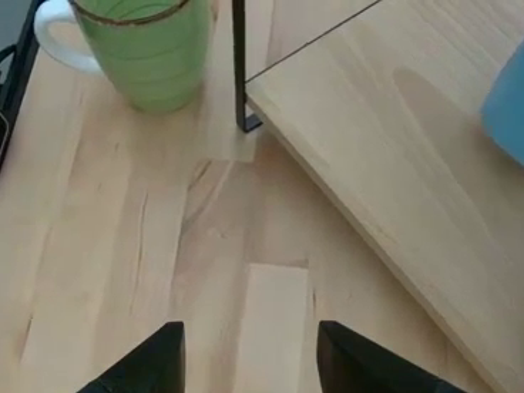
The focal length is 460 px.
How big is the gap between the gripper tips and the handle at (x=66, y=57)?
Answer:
roughly 30.0 centimetres
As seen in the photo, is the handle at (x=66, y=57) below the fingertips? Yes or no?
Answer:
no
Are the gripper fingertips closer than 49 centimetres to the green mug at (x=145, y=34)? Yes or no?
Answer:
yes
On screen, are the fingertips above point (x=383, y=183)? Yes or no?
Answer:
no
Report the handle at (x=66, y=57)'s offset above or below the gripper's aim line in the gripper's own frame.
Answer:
7.5 centimetres up
